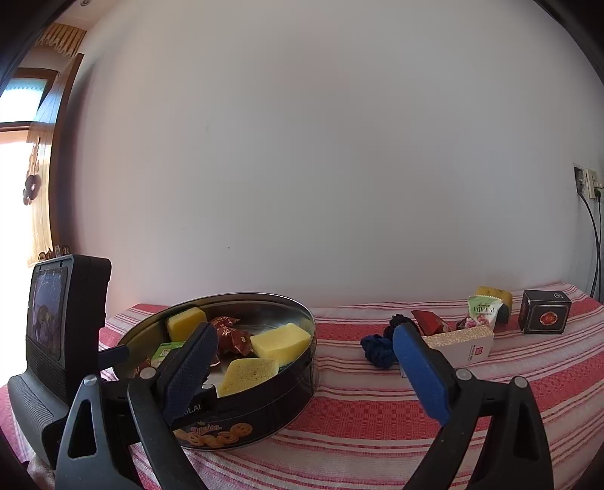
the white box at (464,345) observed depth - 205 millimetres.
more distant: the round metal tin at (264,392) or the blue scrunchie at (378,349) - The blue scrunchie.
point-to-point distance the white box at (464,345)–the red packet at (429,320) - 59 millimetres.
